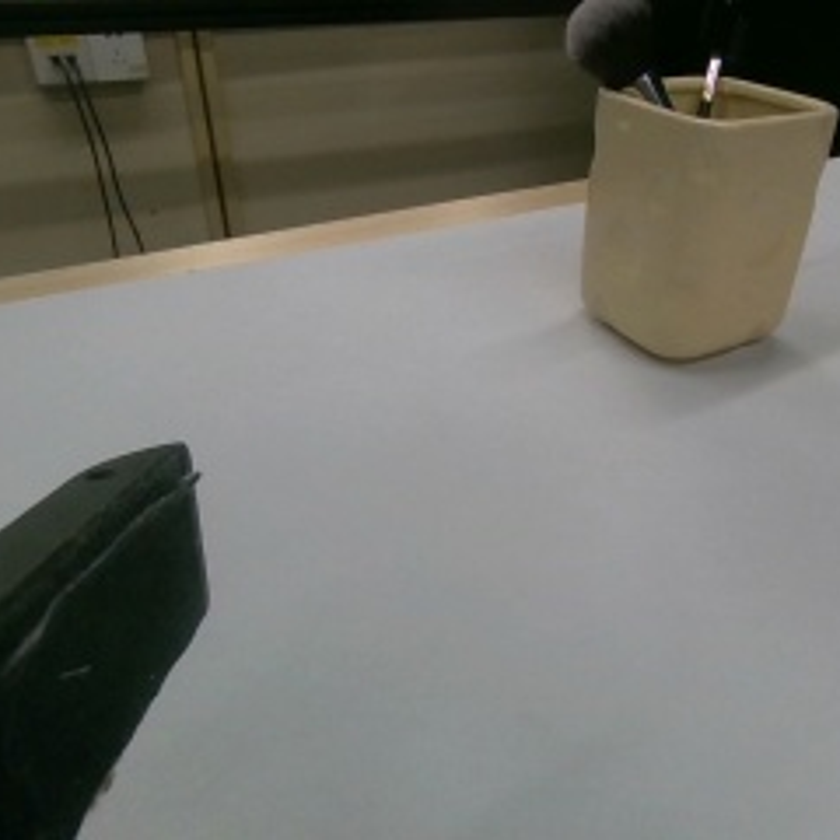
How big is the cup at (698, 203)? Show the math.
True span ≈ 13.7 cm
Edges: (668, 359), (723, 81)
Apparent span = √((723 − 668)² + (359 − 81)²) = 283 px
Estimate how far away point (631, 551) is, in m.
0.248
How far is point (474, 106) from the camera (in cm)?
168.8
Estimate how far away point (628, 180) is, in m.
0.324
